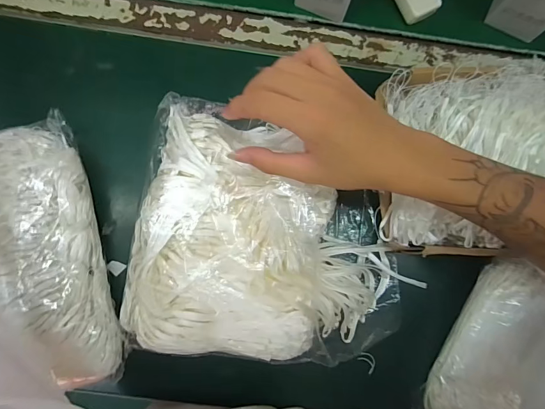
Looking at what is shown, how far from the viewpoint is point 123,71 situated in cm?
41.2

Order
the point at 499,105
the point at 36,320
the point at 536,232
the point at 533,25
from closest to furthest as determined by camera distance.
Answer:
the point at 536,232 < the point at 36,320 < the point at 499,105 < the point at 533,25

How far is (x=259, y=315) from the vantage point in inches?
13.77

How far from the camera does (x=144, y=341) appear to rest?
1.101 feet

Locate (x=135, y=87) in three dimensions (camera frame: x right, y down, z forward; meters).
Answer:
(-0.160, -0.136, 0.415)

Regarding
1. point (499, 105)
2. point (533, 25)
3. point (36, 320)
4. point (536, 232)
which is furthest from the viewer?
point (533, 25)

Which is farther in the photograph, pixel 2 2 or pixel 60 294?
pixel 2 2

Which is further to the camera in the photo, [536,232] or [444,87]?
[444,87]

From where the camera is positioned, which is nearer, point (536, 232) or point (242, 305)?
point (536, 232)

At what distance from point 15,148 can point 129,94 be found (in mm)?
131

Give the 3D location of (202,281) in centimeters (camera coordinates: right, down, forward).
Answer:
(-6.8, 7.5, 34.7)

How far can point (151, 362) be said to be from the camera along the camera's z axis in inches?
15.85

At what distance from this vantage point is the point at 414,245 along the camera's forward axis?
36.7 cm

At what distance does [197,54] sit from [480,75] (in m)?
0.310

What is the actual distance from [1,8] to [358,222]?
47.1 cm

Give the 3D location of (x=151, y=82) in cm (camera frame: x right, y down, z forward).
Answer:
(-14.0, -14.2, 41.4)

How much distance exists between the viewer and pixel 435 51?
0.429 metres

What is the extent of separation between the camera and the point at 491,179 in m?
0.271

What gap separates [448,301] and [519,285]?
72mm

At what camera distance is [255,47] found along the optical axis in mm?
420

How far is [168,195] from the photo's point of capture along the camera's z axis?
13.41 inches

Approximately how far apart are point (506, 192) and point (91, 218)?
0.378 meters

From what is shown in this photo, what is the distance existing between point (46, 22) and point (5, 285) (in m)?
0.292
